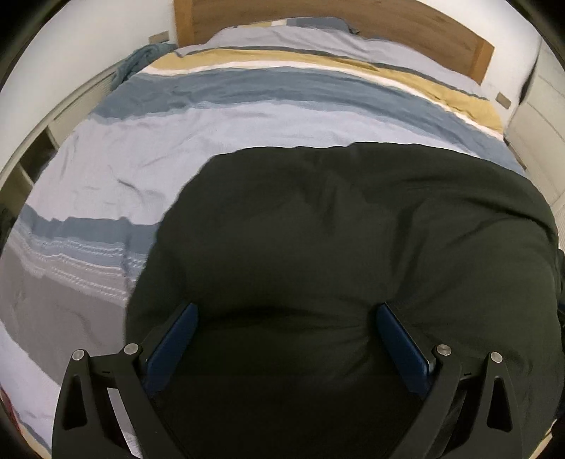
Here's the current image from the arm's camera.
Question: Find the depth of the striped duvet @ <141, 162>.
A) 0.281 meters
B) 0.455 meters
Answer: A

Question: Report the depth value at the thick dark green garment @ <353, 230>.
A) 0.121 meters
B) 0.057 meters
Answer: A

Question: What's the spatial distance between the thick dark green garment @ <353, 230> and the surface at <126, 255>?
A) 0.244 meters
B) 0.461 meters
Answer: A

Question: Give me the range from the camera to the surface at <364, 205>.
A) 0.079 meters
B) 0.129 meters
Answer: B

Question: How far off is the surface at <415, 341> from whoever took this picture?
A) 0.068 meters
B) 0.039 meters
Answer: A

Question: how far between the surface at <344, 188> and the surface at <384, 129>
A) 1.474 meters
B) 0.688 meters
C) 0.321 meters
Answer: C

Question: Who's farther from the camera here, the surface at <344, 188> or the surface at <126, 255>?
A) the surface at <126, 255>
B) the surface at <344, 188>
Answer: A

